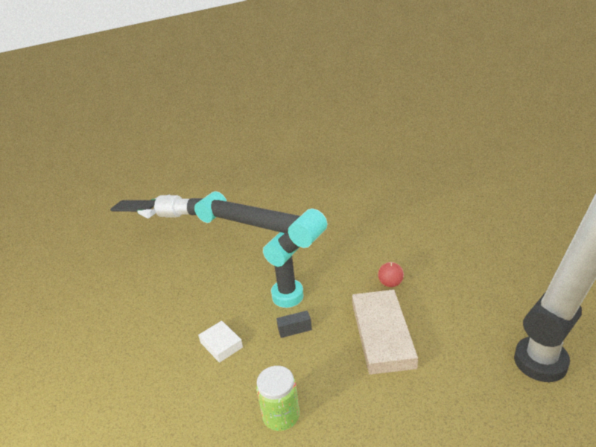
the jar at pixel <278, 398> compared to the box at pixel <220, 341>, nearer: jar
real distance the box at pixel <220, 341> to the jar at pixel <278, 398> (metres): 0.30
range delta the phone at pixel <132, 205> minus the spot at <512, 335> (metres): 0.36
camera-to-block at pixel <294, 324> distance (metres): 1.29
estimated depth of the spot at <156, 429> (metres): 1.11
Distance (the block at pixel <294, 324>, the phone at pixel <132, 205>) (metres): 0.68
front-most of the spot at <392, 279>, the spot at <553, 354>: spot at <553, 354>
